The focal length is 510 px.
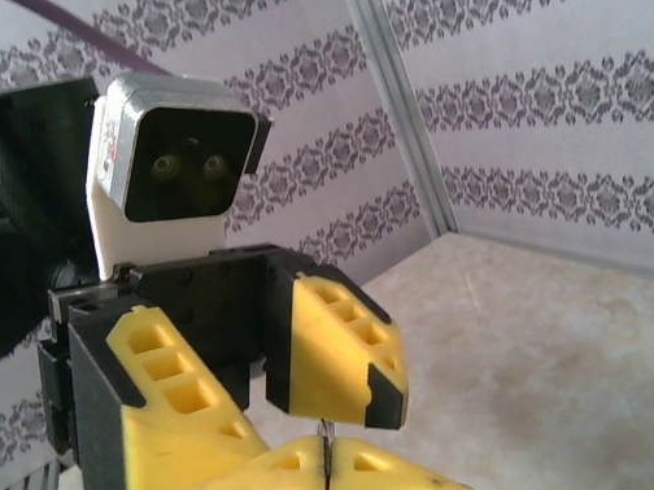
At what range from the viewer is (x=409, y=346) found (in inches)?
24.90

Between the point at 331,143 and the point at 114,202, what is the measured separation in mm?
675

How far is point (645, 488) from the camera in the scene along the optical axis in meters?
0.358

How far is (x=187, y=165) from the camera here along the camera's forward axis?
166 mm

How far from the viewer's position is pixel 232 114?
0.164m

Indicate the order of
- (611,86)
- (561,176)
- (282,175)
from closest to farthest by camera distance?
(611,86) < (561,176) < (282,175)

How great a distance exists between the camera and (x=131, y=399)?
4.82 inches

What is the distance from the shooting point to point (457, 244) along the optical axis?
83.3 cm

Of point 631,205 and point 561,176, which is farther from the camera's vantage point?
point 561,176

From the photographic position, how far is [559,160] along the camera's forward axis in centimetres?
64.4

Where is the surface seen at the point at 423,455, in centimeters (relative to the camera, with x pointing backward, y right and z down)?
(-46.7, 9.1, 19.8)

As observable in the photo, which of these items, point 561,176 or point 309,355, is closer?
point 309,355

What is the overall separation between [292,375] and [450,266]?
61.4 centimetres

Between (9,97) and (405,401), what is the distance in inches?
7.39

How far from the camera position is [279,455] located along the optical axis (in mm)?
80

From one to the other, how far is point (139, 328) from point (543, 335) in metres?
0.506

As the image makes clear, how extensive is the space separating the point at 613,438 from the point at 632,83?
1.143ft

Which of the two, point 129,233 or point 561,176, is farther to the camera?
point 561,176

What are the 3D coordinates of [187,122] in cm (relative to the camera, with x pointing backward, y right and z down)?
(-15.5, -4.2, -3.7)

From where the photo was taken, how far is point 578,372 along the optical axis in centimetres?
48.2

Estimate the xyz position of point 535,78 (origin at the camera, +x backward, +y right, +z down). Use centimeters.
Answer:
(-62.0, 25.0, -19.9)

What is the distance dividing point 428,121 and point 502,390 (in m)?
0.486

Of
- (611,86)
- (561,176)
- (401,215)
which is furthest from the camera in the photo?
(401,215)
